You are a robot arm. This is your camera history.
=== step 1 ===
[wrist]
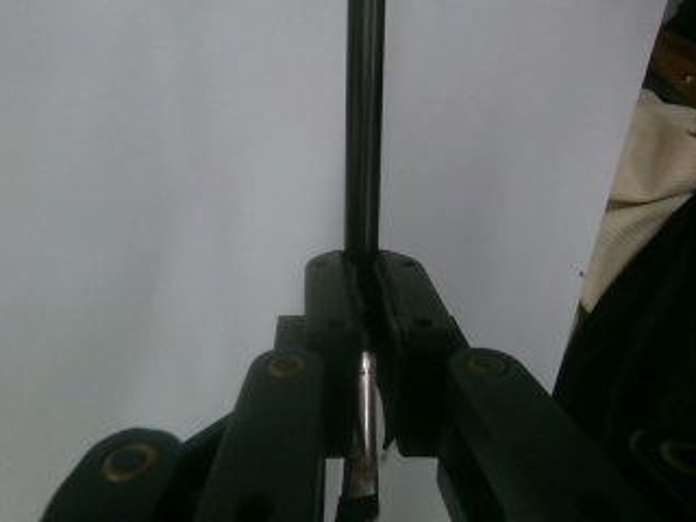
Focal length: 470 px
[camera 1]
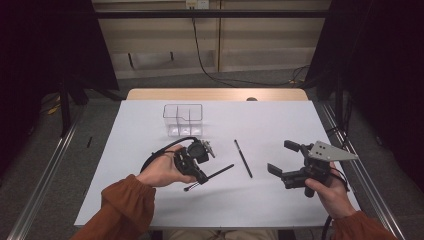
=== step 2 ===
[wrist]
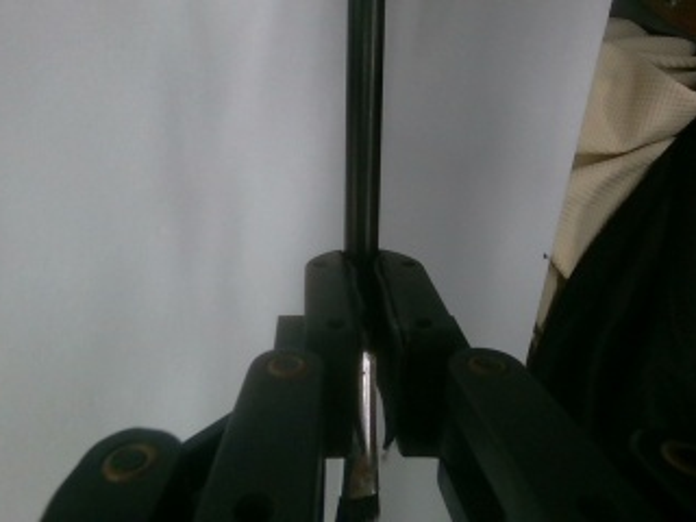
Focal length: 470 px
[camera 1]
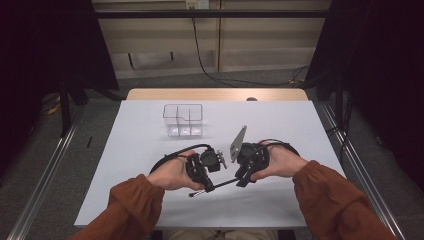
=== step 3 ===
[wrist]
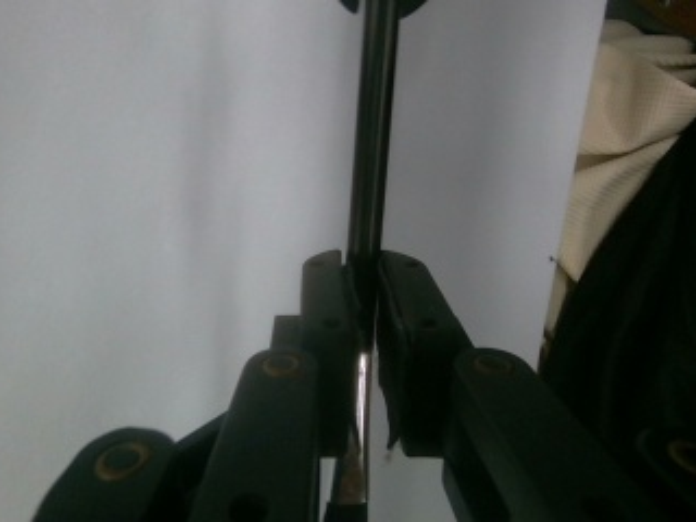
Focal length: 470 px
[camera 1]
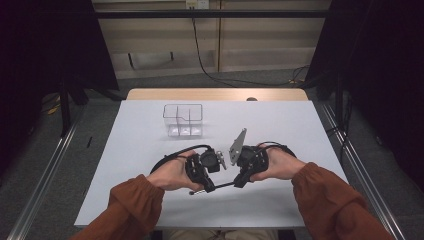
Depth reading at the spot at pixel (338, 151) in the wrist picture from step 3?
6.6 inches.
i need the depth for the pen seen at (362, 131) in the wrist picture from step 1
3.3 inches.
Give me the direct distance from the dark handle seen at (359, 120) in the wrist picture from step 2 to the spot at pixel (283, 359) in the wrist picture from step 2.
1.7 inches.
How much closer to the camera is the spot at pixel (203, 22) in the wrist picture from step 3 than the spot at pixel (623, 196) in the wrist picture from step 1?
5.0 inches.
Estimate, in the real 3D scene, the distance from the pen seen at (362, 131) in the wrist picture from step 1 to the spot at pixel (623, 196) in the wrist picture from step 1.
10.1 inches.
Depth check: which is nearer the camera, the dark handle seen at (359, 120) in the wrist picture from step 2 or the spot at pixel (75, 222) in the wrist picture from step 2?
The dark handle seen at (359, 120) in the wrist picture from step 2.
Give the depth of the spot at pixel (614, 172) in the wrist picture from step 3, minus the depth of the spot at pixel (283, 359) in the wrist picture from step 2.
7.3 inches.
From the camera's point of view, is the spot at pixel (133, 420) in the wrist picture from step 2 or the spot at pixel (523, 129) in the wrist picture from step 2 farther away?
The spot at pixel (523, 129) in the wrist picture from step 2.
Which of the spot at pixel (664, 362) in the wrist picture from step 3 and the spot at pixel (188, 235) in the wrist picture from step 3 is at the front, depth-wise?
The spot at pixel (188, 235) in the wrist picture from step 3.
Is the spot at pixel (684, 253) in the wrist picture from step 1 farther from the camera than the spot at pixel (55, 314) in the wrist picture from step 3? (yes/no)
Yes.
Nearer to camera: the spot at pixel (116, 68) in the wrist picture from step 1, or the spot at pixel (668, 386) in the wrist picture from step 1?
The spot at pixel (116, 68) in the wrist picture from step 1.
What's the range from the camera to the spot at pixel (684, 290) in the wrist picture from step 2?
8.9 inches.
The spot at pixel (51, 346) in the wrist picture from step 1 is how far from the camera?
6.1 inches.
